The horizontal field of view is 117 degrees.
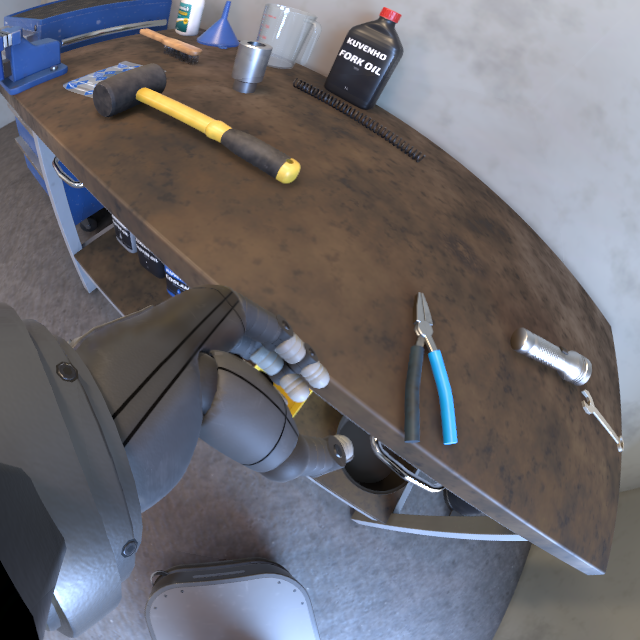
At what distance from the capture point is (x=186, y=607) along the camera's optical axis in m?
0.490

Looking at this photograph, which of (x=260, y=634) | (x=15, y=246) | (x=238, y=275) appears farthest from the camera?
(x=15, y=246)

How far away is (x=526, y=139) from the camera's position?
0.475 m

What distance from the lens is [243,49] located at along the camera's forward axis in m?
0.351

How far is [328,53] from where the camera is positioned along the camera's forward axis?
56.0 cm

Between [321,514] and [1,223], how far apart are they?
6.531 feet

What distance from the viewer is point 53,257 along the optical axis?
100.1 cm

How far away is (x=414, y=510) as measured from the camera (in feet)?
3.487

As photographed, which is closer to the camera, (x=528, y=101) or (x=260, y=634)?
(x=528, y=101)

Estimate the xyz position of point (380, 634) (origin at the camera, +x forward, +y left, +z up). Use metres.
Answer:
(0.750, -0.232, -1.206)

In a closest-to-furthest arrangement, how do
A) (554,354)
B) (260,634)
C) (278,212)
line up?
(278,212)
(554,354)
(260,634)

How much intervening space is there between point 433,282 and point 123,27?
1.087 metres

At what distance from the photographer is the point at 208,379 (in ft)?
0.238

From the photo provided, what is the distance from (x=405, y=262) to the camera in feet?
1.105

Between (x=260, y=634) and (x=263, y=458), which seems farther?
(x=260, y=634)

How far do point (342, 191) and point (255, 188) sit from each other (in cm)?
11.0

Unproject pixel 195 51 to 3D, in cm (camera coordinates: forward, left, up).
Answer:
(41.1, 23.9, 51.5)

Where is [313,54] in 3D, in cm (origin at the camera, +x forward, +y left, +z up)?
(57.6, 1.6, 65.3)

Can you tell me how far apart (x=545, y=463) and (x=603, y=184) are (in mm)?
580

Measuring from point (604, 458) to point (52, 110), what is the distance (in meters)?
1.027

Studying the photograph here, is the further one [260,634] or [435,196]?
[260,634]

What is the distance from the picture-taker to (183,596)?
1.657 ft

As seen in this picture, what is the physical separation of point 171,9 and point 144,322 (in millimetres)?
1253
